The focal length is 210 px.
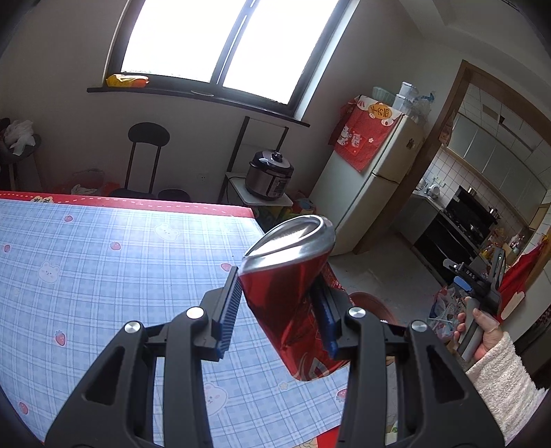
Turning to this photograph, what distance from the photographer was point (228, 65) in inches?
42.68

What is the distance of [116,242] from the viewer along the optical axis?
0.393m

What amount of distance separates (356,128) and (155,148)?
4.789ft

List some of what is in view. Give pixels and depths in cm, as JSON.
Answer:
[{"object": "crushed red can", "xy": [292, 303], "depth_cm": 9.3}, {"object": "blue plaid table", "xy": [101, 275], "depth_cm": 31.8}, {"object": "bin", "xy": [370, 303], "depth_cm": 62.8}]

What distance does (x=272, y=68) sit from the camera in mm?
1266

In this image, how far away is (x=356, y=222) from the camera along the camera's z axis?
5.674 ft

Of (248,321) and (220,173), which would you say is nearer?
(248,321)

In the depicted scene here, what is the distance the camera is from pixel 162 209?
1.757 feet

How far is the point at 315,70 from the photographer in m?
1.356

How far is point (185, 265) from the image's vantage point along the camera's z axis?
0.438 metres

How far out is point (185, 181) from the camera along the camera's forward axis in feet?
4.646

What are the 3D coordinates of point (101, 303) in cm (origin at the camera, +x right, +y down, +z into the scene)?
(-32.4, 15.0, 27.8)

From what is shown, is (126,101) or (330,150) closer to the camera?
(126,101)

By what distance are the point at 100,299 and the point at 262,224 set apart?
5.014ft

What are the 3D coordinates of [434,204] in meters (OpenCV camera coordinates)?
(2.348, -0.275, 2.526)

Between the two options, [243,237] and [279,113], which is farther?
[279,113]

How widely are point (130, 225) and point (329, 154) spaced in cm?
180.3

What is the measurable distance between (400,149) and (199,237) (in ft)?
4.870
